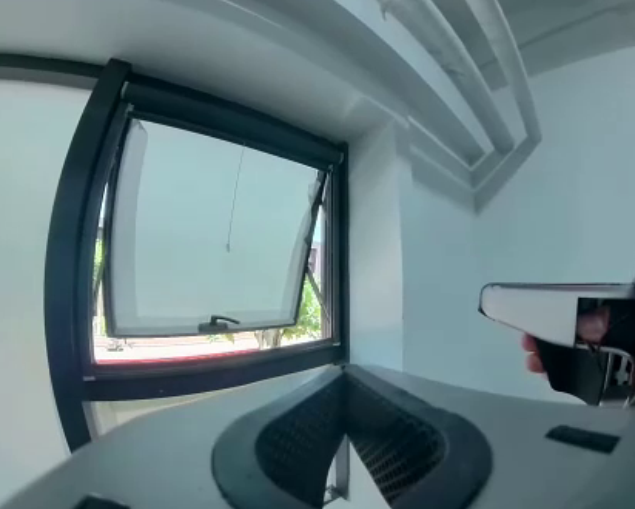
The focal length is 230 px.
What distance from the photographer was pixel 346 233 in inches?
38.44

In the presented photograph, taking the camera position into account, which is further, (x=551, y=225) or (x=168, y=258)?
(x=551, y=225)

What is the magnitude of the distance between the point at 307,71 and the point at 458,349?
1662 millimetres

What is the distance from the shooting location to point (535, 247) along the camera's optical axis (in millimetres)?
1113

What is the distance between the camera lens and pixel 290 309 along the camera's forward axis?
3.875 ft

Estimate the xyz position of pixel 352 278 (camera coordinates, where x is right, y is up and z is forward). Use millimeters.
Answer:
(141, -99, 945)

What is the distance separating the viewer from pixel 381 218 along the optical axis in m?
0.835

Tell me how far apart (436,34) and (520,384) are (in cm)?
198.7

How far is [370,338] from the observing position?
2.748 ft

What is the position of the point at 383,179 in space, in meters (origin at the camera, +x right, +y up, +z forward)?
(0.247, 0.287, 0.838)

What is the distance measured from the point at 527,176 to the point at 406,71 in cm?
113.1

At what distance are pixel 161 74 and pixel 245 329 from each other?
1038 mm

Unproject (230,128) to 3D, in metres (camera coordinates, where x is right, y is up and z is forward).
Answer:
(-0.308, 0.428, 0.730)

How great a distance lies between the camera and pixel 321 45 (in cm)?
59.0

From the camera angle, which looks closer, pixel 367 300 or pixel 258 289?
pixel 367 300

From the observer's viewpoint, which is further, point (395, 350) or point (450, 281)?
point (450, 281)

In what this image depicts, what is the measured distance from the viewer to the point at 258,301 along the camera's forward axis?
3.528ft

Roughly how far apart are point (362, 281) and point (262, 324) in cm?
53.0

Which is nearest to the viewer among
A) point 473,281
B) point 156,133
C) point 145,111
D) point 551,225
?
point 145,111

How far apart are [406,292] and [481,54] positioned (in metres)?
2.220

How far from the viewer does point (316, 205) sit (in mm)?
1077

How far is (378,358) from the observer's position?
2.619 feet

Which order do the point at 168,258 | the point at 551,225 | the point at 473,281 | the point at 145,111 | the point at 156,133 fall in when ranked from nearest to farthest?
the point at 145,111 < the point at 156,133 < the point at 168,258 < the point at 551,225 < the point at 473,281
